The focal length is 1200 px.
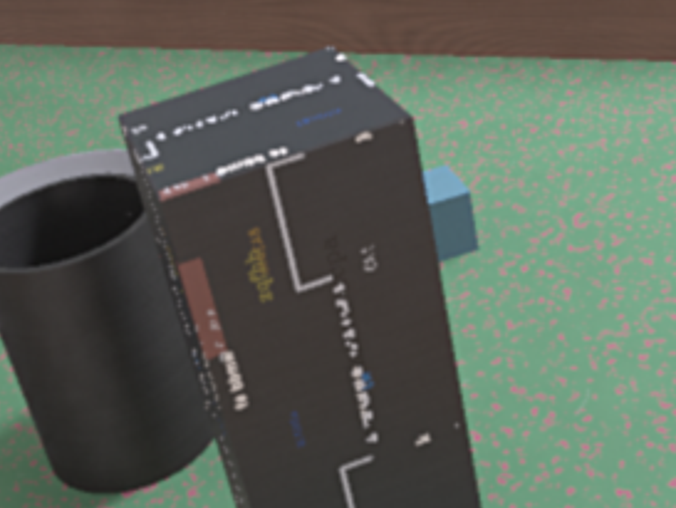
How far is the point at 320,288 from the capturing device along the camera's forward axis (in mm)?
353

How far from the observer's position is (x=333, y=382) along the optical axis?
0.369 m

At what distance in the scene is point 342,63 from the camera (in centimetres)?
38.2

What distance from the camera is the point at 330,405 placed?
37.2 centimetres

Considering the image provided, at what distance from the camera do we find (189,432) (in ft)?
1.678

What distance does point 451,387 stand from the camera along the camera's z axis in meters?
0.384

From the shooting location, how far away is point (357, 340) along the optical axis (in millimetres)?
365

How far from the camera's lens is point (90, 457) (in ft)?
1.636

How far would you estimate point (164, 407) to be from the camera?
19.59 inches
